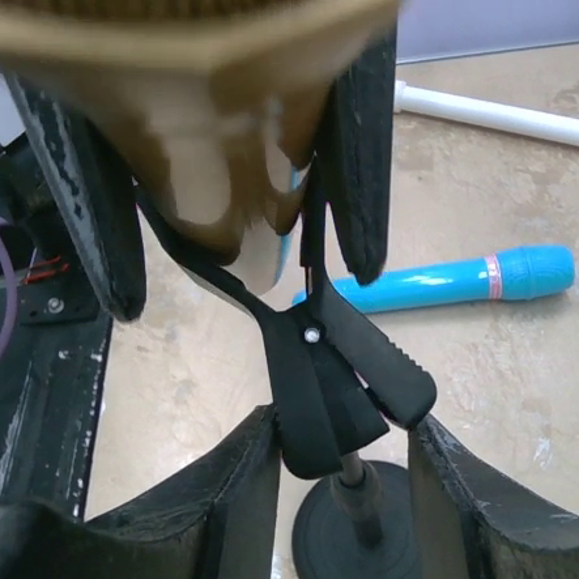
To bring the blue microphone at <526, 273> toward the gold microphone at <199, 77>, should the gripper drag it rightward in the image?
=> No.
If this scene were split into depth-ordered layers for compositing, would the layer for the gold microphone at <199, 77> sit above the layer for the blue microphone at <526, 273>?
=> Yes.
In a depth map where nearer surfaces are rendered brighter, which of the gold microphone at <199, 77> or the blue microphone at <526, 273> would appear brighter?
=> The gold microphone.
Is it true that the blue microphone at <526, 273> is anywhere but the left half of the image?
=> Yes.
